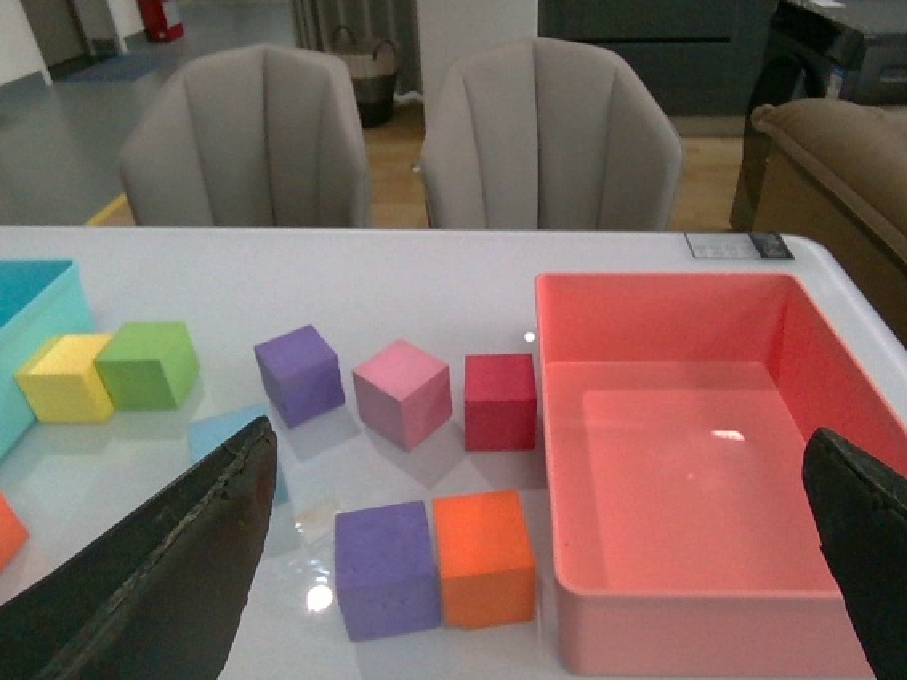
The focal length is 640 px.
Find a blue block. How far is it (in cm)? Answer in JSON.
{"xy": [207, 432], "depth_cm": 49.6}
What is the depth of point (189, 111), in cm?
113.4
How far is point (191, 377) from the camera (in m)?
0.634
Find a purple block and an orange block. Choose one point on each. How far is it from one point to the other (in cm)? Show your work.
Purple block: at (388, 584), depth ≈ 39.0 cm
Orange block: at (484, 552), depth ≈ 40.8 cm
Offset across the image ≈ 6.0 cm
Depth offset = 40.8 − 39.0 = 1.8 cm
Distance = √(offset across the image² + depth offset²) = √(6.0² + 1.8²) = 6.3 cm
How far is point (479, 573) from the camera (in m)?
0.397
